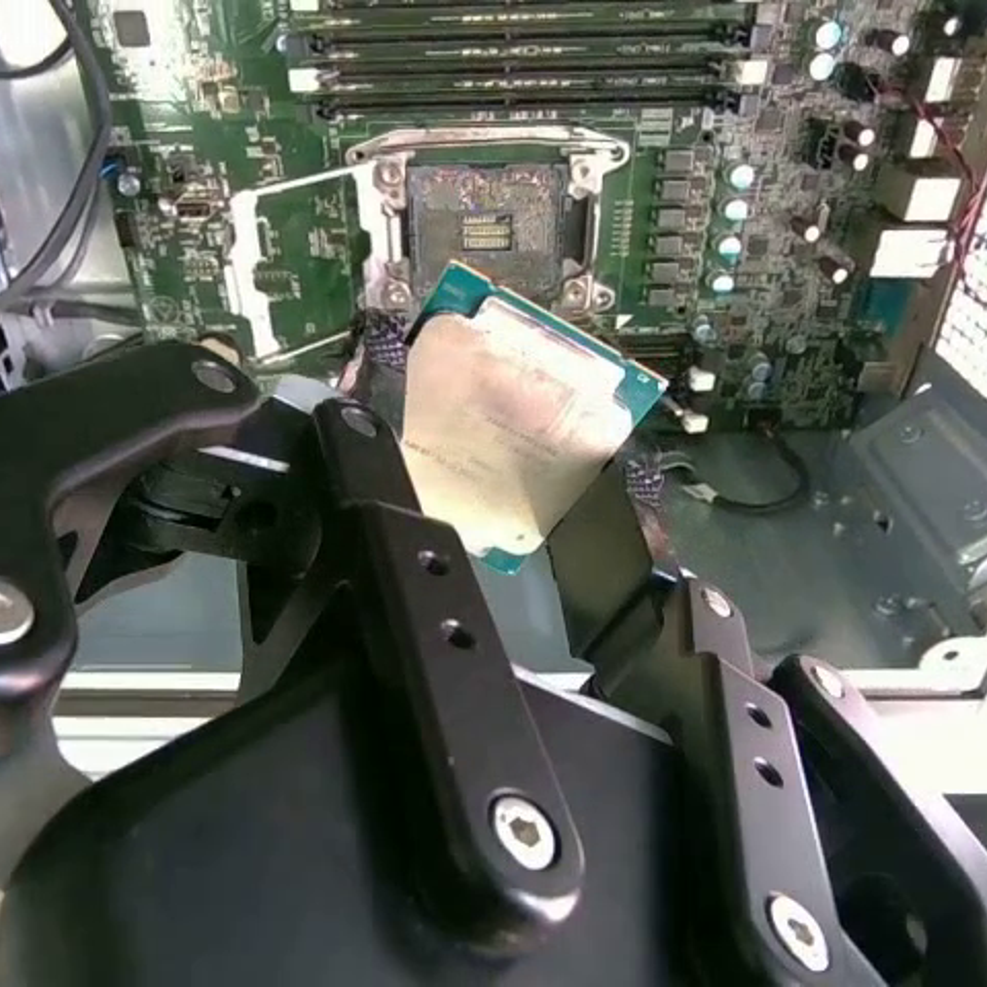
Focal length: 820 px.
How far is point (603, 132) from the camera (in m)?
0.290
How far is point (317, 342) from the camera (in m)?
0.339
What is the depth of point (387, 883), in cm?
6.1
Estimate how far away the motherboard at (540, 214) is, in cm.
29.5
